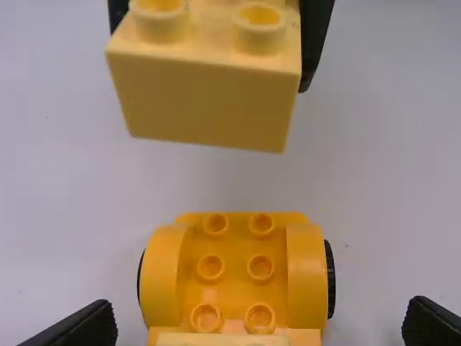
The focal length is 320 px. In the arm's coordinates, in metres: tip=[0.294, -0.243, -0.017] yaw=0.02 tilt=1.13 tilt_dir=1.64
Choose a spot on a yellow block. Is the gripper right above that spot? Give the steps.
Yellow block: pixel (205, 70)
Going straight down, the gripper lands at: (260, 316)
Offset right in the image ~ -0.002 m
Offset up in the image ~ 0.018 m
Image right, in the arm's axes = (cos(yaw), sin(yaw)) = (cos(0.02), sin(0.02)) = (1.000, 0.020)
Image up, in the arm's axes = (-sin(yaw), cos(yaw)) = (-0.020, 1.000)
Move = offset right * image right + offset up * image up = -0.002 * (1.000, 0.020) + 0.018 * (-0.020, 1.000) = (-0.002, 0.018) m
Target = tip + move = (0.294, -0.243) + (-0.002, 0.018) = (0.292, -0.225) m
Distance to move = sqrt((-0.002)**2 + 0.018**2) = 0.018 m
Lined up (within 0.02 m)? 0.018 < 0.02, so yes
